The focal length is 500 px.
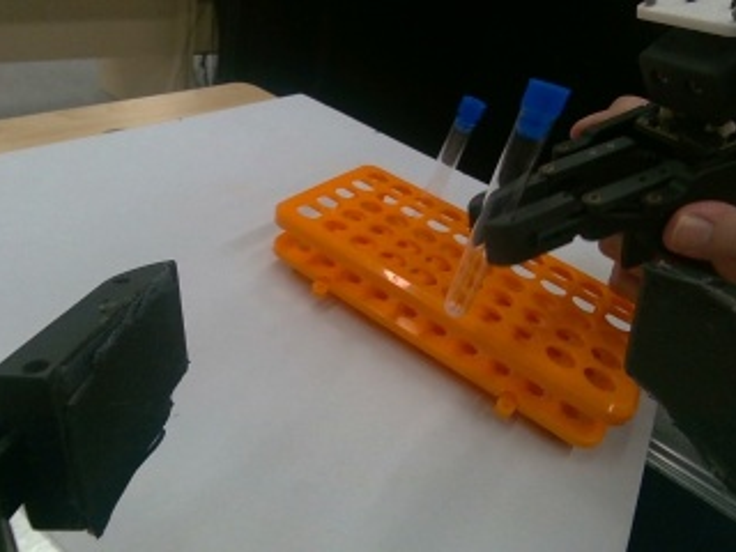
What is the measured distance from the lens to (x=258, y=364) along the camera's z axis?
0.939 feet

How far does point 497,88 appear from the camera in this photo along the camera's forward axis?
109.8cm

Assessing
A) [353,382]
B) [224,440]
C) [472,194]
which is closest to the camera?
[224,440]

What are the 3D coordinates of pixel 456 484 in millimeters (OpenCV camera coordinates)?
(45, 107, 256)

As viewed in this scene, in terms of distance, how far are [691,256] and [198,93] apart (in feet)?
1.939

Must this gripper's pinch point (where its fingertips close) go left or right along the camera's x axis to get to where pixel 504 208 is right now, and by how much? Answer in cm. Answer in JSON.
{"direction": "right", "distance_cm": 5.2}

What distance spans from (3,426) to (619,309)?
1.127 feet

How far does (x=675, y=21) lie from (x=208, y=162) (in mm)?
371

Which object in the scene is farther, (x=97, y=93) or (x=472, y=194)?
(x=97, y=93)

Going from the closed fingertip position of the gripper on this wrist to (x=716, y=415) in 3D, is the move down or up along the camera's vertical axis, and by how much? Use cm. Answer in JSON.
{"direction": "down", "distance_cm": 1.9}

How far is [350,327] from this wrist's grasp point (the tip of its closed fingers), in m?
0.220

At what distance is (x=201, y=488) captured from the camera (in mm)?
222

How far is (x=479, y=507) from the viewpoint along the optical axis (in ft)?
0.819

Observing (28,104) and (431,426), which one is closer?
(431,426)

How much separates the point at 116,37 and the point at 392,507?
5.867 feet

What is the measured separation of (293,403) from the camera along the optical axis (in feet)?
0.890

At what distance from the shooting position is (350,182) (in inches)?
15.13

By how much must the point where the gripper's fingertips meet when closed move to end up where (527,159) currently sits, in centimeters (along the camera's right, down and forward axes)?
(5.9, -5.0, 9.5)

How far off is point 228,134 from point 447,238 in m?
0.281

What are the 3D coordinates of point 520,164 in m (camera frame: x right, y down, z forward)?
(0.063, -0.046, 0.208)

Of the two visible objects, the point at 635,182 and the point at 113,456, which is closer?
the point at 113,456

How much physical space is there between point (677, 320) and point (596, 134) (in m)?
0.196

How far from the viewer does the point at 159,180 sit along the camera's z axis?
0.412m

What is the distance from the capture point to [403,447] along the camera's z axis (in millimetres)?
267

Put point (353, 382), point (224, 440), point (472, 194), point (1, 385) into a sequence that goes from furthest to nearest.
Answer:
point (472, 194) → point (353, 382) → point (224, 440) → point (1, 385)

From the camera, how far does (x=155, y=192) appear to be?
399 mm

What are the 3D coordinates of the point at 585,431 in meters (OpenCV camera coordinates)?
(0.119, 0.085, 0.276)
